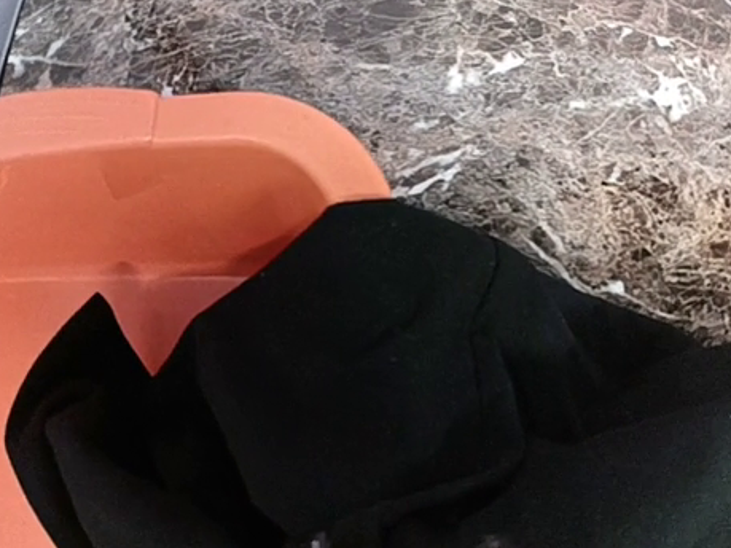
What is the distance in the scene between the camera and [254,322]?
15.2cm

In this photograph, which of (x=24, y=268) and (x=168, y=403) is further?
(x=24, y=268)

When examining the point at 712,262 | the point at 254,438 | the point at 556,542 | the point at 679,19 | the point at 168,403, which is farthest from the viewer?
the point at 679,19

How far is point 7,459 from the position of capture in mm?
239

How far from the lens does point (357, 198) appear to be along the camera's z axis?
141 millimetres

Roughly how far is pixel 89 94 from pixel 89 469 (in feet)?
0.38

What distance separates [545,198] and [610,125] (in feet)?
0.18

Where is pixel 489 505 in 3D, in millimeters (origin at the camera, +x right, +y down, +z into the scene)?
(27, 52, 113)

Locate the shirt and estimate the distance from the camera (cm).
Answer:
[379, 395], 13.2 cm

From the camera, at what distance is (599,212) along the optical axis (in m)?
0.24

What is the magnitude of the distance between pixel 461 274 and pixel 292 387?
5.3 centimetres

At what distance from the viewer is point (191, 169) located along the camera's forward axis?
0.16 m

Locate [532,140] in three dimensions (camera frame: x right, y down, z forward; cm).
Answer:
(8.0, -6.4, 24.9)

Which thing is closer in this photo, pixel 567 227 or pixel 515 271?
pixel 515 271

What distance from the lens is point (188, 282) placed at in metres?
0.24

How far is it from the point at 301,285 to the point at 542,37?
0.664 ft

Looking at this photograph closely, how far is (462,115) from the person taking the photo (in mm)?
254

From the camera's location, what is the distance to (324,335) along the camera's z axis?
140 millimetres
